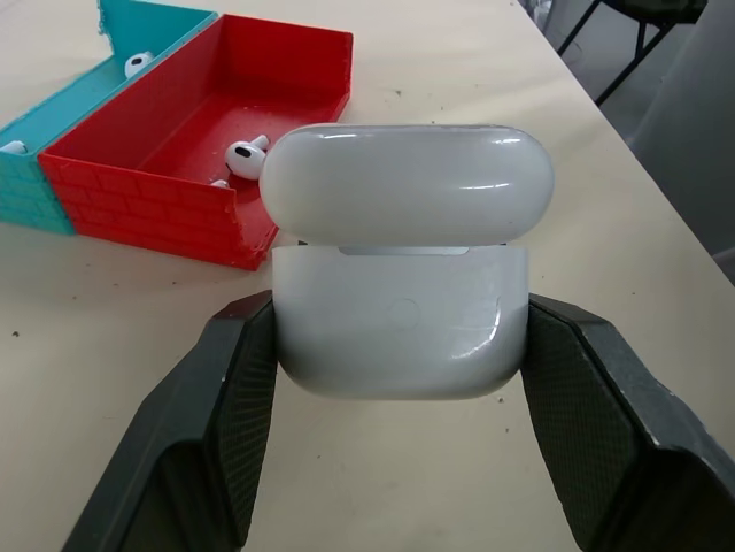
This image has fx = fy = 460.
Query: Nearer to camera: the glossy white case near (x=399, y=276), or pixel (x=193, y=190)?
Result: glossy white case near (x=399, y=276)
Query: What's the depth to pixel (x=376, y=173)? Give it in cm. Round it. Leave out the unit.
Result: 8
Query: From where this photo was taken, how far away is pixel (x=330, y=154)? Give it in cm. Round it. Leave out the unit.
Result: 8
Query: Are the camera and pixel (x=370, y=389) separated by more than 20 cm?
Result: No
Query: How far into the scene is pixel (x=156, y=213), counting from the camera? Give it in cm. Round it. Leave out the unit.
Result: 18
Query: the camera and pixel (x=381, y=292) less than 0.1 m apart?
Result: Yes
